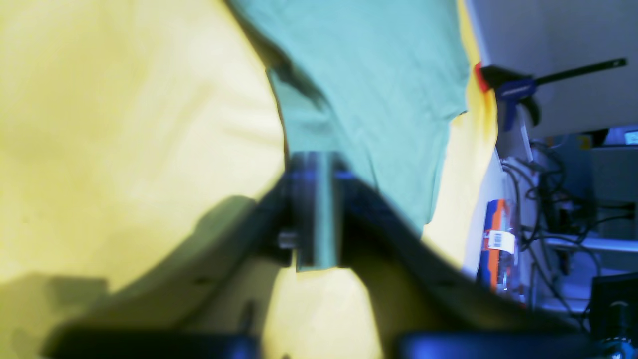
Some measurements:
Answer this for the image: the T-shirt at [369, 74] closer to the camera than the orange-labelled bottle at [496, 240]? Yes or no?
Yes
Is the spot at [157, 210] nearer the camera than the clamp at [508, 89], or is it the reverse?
The spot at [157, 210]
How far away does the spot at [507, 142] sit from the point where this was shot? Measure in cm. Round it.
56 centimetres
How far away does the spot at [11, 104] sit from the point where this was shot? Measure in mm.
99 millimetres
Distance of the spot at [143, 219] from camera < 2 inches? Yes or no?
No
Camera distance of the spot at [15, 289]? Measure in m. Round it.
0.10 metres
